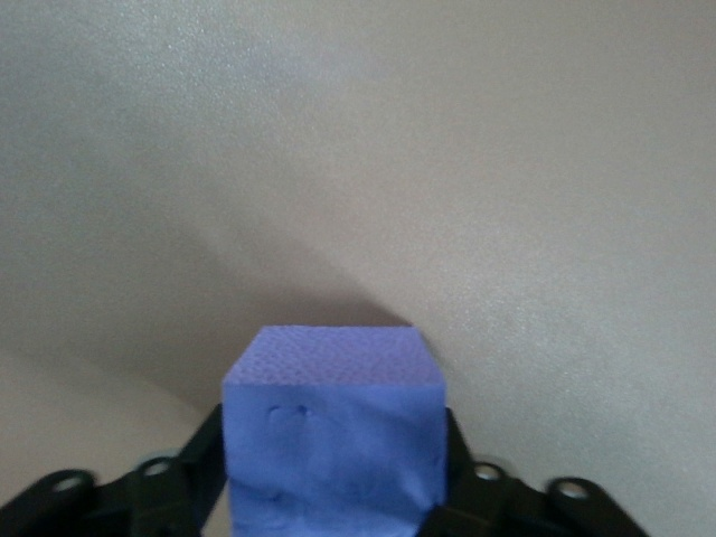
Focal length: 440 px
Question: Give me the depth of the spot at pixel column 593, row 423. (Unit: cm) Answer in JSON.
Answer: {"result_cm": 17.3}

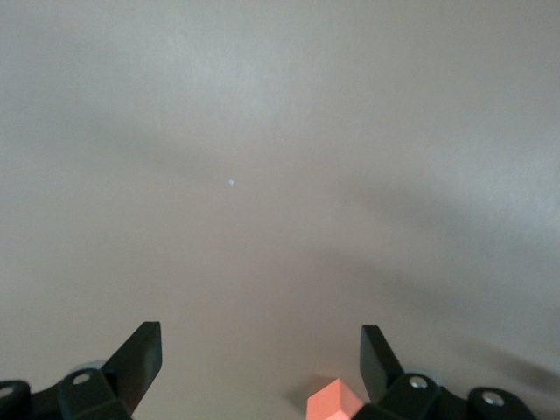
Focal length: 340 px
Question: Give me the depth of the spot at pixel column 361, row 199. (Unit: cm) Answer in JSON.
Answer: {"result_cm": 41.8}

